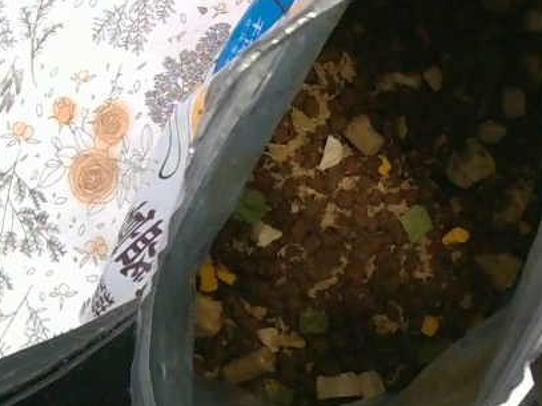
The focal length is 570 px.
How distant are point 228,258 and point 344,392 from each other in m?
0.075

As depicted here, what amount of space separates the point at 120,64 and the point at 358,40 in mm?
249

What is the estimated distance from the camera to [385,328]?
0.241m

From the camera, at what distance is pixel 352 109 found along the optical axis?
25.2 cm

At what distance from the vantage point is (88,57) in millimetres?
456

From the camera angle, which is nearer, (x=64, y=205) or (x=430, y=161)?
(x=430, y=161)

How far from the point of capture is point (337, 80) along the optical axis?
9.97 inches

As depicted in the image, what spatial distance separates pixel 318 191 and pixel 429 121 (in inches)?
2.26

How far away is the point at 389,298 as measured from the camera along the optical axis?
0.793 ft

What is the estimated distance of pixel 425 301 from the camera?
239 mm

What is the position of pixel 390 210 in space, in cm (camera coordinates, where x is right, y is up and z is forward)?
(5.3, -0.3, 24.5)

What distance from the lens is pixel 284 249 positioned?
248 mm

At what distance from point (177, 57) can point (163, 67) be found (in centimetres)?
1.3

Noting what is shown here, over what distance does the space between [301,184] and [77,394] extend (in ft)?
0.545

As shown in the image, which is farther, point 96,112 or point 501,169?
point 96,112

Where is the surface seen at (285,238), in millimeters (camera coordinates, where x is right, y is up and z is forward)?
(7, -16, 249)

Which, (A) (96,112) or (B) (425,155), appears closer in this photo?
(B) (425,155)

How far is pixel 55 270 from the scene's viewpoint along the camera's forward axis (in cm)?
44.7

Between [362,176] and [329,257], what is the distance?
0.038 metres

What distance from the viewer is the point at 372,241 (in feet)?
0.804

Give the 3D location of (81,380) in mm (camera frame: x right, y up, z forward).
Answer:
(-30, -28, 96)
